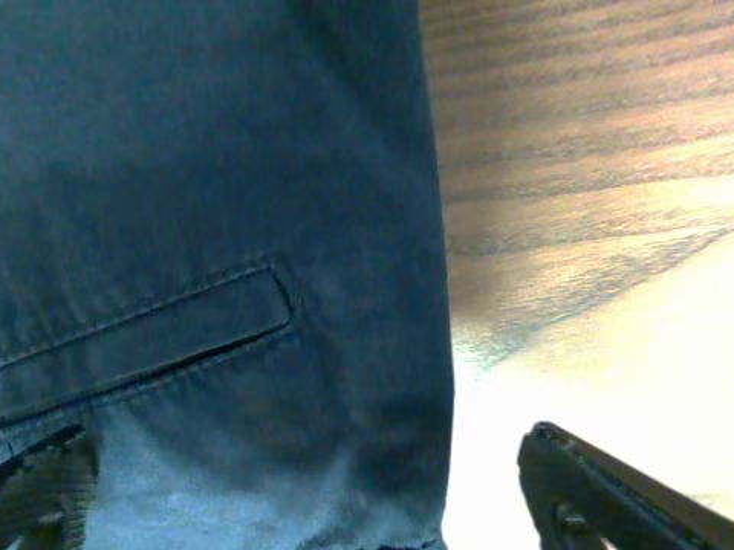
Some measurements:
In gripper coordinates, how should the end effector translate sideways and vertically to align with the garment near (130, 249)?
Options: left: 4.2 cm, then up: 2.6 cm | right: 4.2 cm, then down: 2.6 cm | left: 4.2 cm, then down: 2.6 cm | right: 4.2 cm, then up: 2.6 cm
left: 4.2 cm, then up: 2.6 cm
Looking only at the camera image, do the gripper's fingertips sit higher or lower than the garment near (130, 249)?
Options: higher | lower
lower
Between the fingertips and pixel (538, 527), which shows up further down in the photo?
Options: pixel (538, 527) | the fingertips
pixel (538, 527)
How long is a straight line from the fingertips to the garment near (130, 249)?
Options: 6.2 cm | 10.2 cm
6.2 cm
